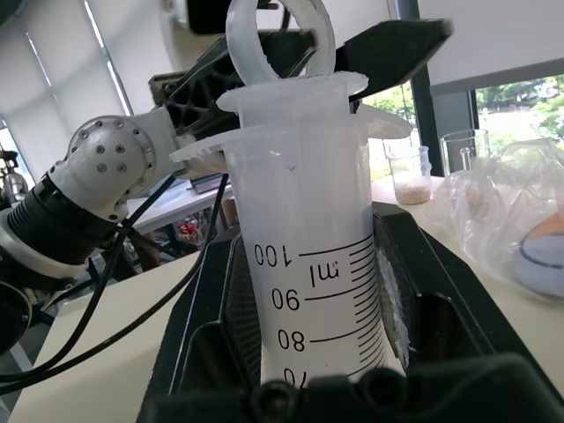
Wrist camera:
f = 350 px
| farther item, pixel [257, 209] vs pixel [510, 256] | pixel [510, 256] |
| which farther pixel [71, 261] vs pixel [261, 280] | pixel [71, 261] |
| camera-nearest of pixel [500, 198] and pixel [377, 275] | pixel [377, 275] |
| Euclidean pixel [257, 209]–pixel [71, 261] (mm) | 204 |
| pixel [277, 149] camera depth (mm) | 73 |
